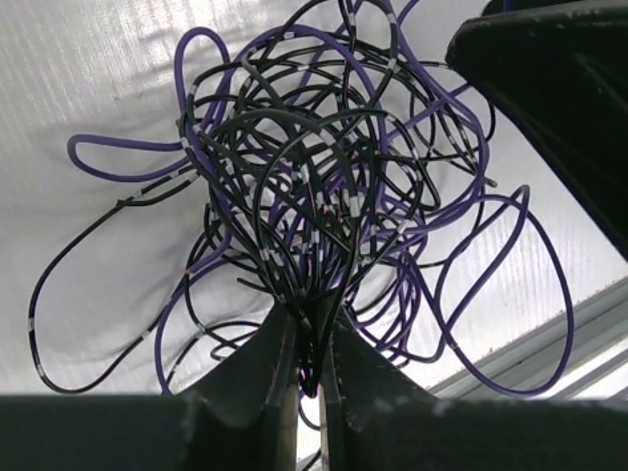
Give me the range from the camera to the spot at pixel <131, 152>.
15cm.
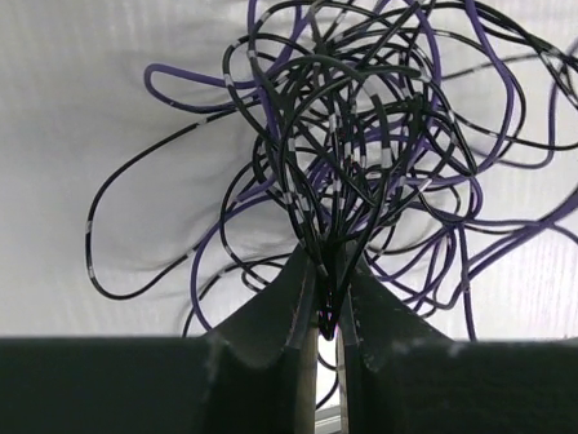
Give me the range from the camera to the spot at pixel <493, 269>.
21cm.
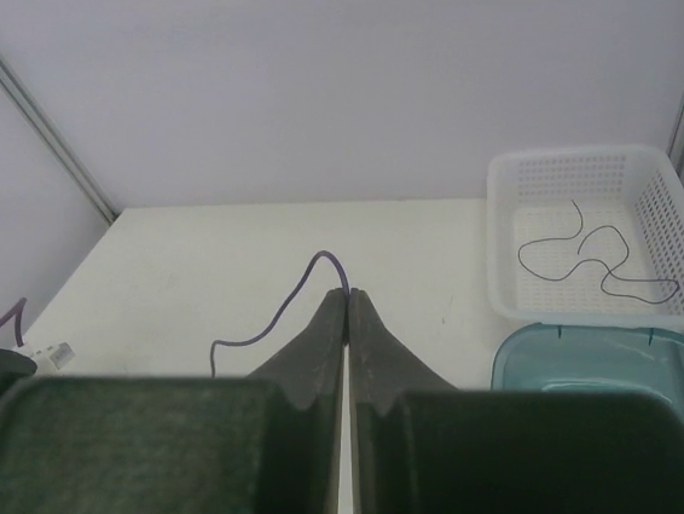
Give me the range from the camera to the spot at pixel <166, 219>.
112cm.
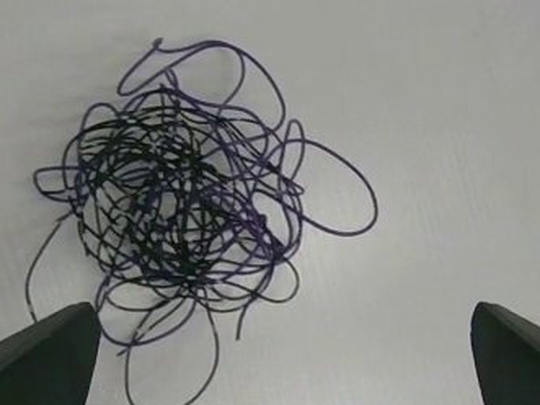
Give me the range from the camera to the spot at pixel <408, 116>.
37cm.
